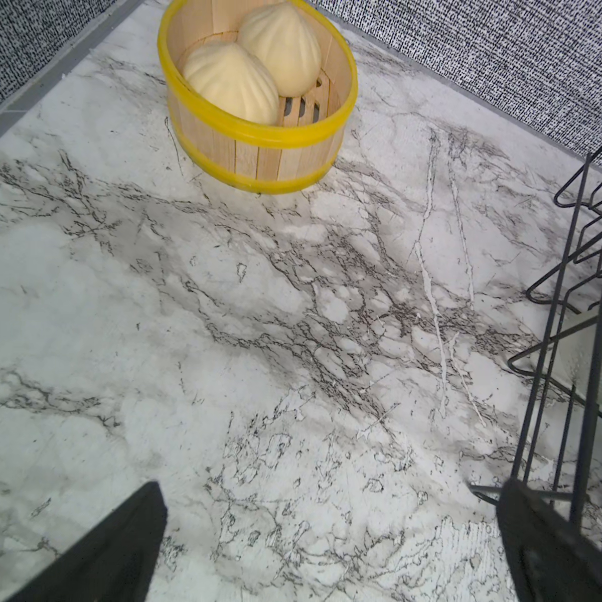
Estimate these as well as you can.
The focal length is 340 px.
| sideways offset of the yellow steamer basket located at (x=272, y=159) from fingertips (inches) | left by 1.6 |
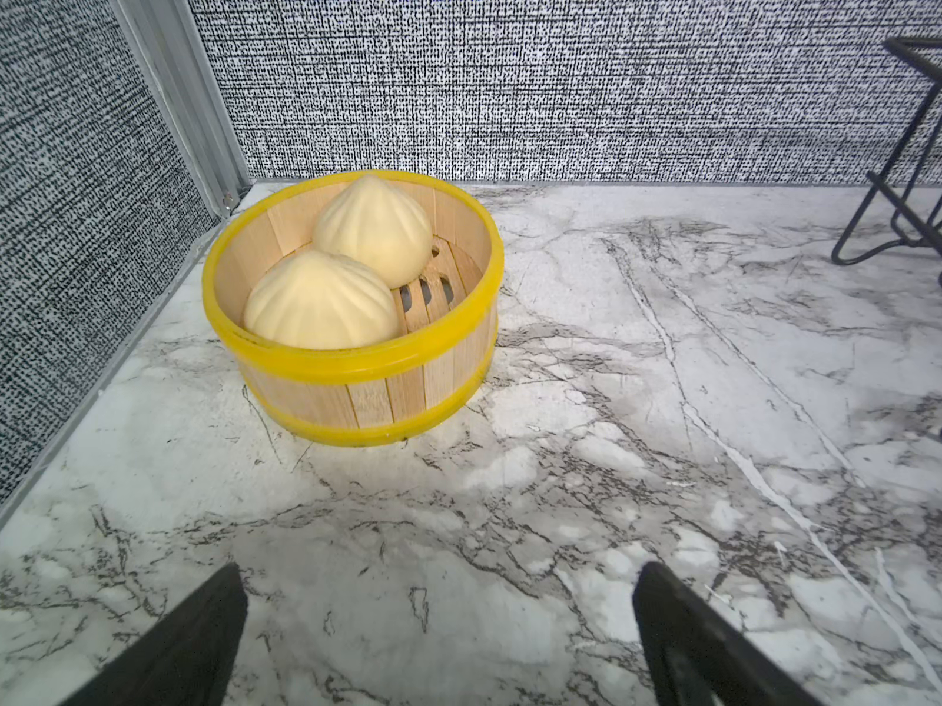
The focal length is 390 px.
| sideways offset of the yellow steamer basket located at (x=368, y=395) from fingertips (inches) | left by 1.1 |
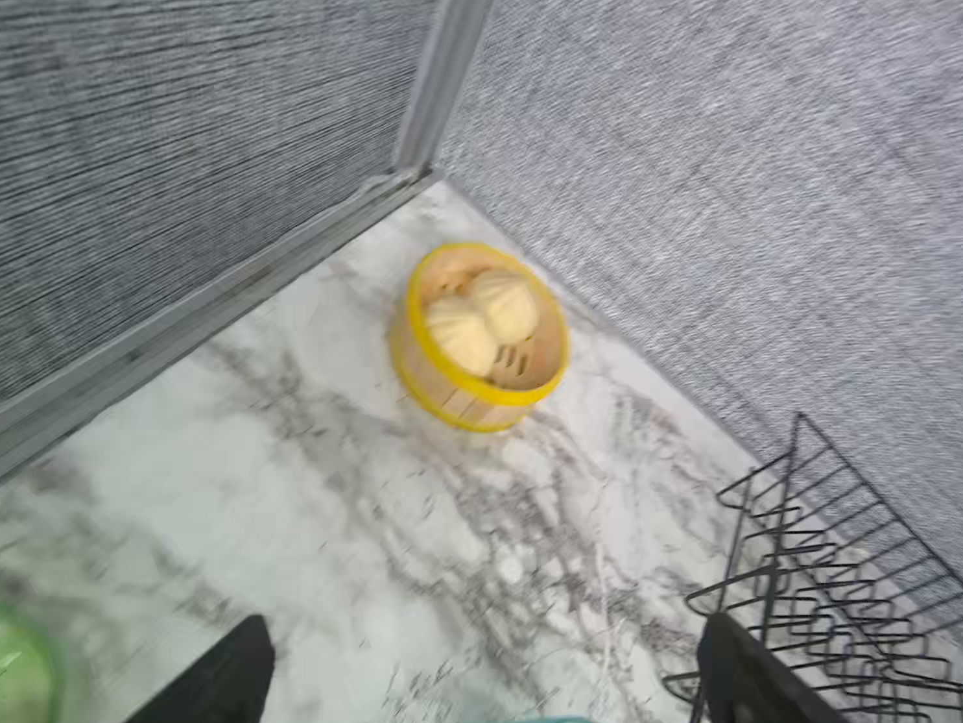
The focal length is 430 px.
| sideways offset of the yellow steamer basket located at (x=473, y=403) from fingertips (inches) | left by 0.1 |
